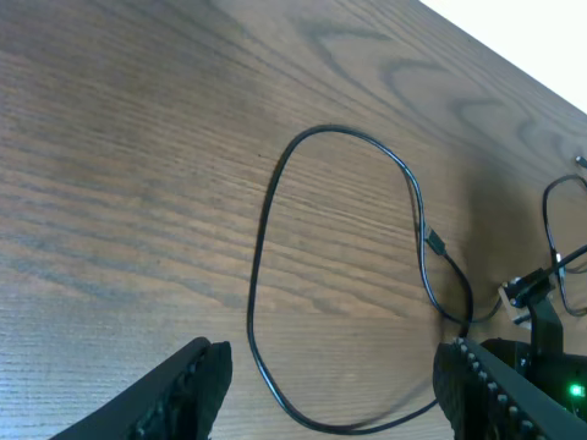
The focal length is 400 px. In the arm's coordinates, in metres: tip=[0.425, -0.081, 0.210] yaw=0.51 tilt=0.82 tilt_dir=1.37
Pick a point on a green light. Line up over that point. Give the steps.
Green light: at (577, 390)
Going straight down, the gripper lands at: (151, 300)
Offset right in the image ≈ 0.286 m
Offset up in the image ≈ -0.069 m
Image right, in the arm's axes = (cos(yaw), sin(yaw)) = (cos(0.51), sin(0.51)) = (0.873, 0.488)
Image up, in the arm's axes = (-sin(yaw), cos(yaw)) = (-0.488, 0.873)
Move = offset right * image right + offset up * image up = 0.286 * (0.873, 0.488) + (-0.069) * (-0.488, 0.873) = (0.283, 0.079) m
New position = tip + move = (0.425, -0.081) + (0.283, 0.079) = (0.708, -0.002) m
Length of the move = sqrt(0.283^2 + 0.079^2) = 0.294 m
Lined up already (within 0.02 m)? 0.294 >= 0.02, so no
